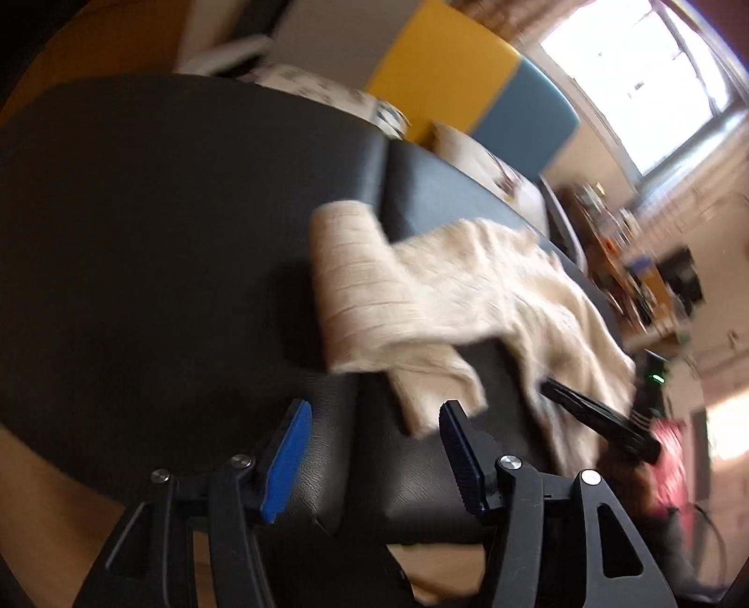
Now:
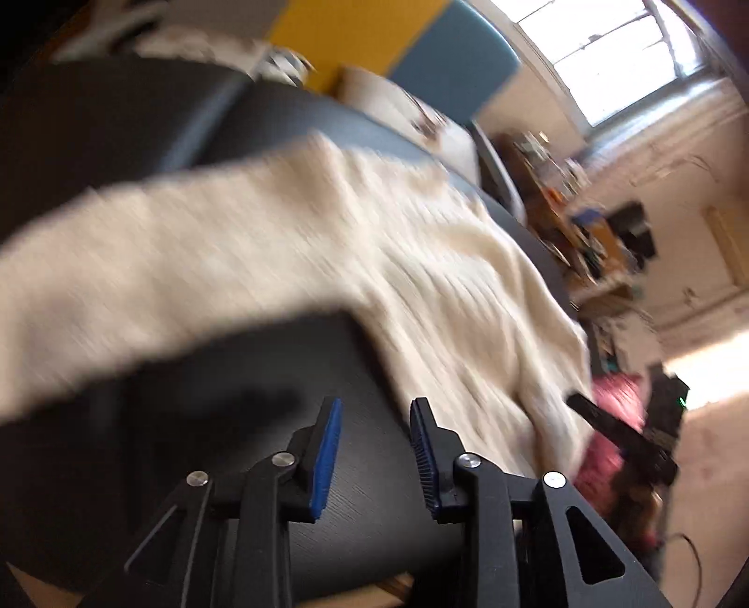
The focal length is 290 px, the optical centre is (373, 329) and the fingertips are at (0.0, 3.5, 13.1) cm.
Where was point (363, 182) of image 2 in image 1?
[491, 245]
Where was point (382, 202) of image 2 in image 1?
[503, 261]
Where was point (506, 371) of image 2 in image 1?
[580, 387]
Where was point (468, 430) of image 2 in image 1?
[561, 439]
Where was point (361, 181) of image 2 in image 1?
[490, 245]
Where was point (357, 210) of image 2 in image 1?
[491, 267]
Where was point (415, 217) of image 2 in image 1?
[521, 272]
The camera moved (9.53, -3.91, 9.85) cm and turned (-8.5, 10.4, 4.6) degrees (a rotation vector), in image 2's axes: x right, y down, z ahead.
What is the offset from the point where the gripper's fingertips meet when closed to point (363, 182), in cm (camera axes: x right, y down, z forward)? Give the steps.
Same point in image 1: (491, 245)
Lens distortion: too large to triangulate
Estimated depth ≈ 29.1 cm
Right of the camera ≈ -1.1 cm
Down from the camera ≈ -16.3 cm
From the fingertips = (right, down, depth) - fingertips = (-1.1, -16.3, 29.1) - (0.0, 3.5, 13.1) = (-1.1, -19.8, 16.0) cm
If I closed now, would that point be between the fingertips? no
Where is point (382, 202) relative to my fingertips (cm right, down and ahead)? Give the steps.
Same point in image 1: (503, 261)
Lens distortion: too large to triangulate
Estimated depth ≈ 29.9 cm
Right of the camera ≈ 1.0 cm
Down from the camera ≈ -14.0 cm
From the fingertips = (right, down, depth) - fingertips = (1.0, -14.0, 29.9) - (0.0, 3.5, 13.1) = (1.0, -17.5, 16.8) cm
If I closed now, would that point be between the fingertips? no
